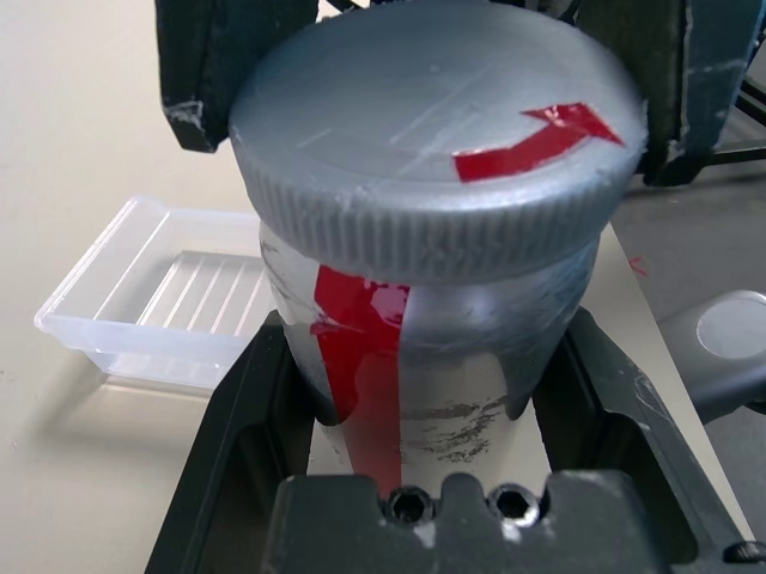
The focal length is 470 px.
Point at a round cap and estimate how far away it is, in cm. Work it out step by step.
Pixel: (421, 142)
Edges: (232, 142), (643, 142)
Span in pixels = 643 - 232 = 411 px
Real span ~ 5.2 cm
Depth = focal length * real span / span in pixels = 470 * 5.2 / 411 = 5.9 cm
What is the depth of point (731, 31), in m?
0.062
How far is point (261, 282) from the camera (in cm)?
26.2
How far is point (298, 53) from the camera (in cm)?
7.1
